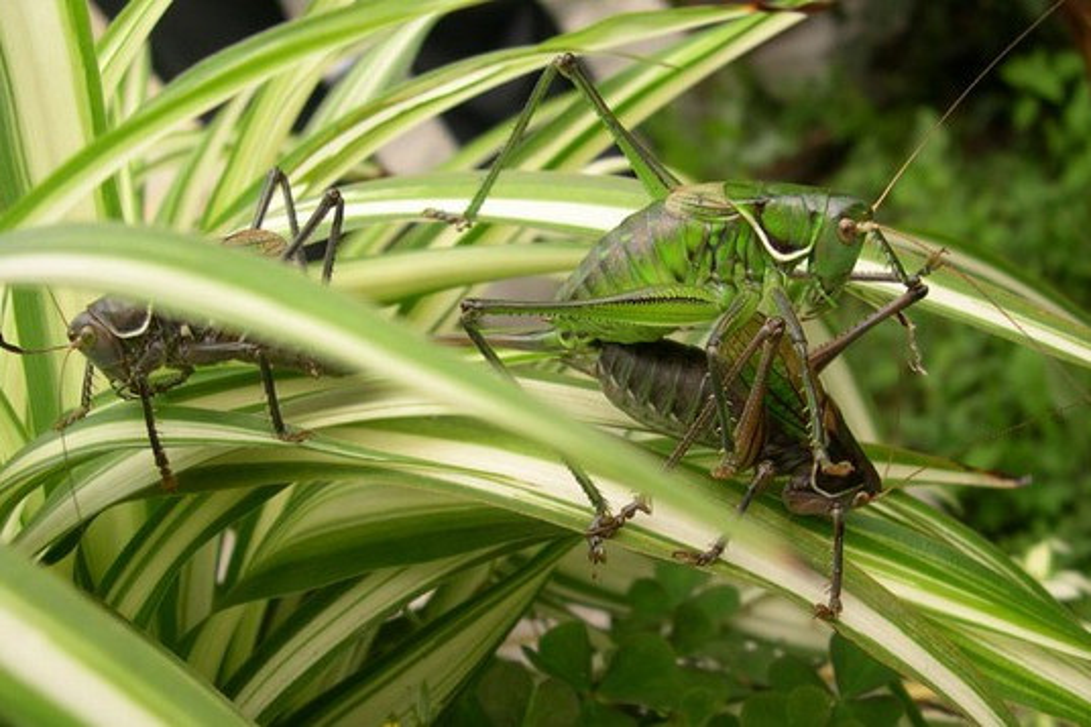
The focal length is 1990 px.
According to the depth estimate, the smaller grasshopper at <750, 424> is 177 mm from the camera.
